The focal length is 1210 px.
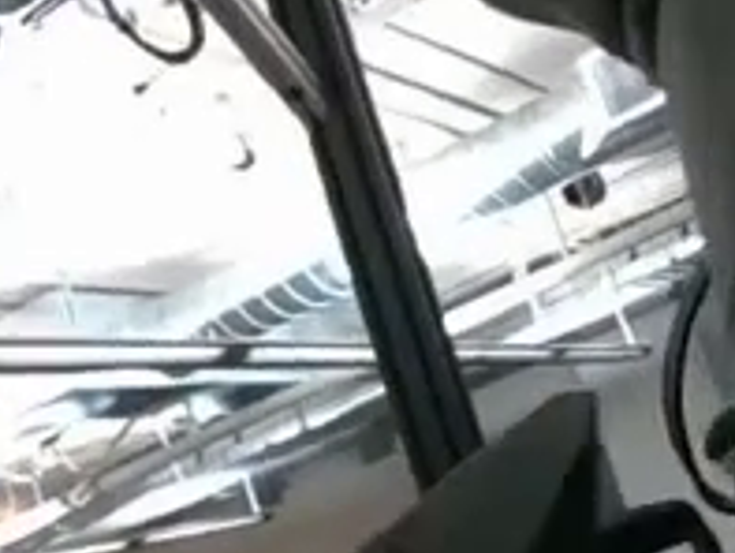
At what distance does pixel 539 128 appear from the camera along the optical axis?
4.423 meters

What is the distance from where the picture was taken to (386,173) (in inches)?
28.75

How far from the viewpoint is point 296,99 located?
729 millimetres

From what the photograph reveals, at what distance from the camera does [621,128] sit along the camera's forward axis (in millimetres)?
4287

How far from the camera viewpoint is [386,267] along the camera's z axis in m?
0.697

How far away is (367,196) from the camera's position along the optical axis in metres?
0.720
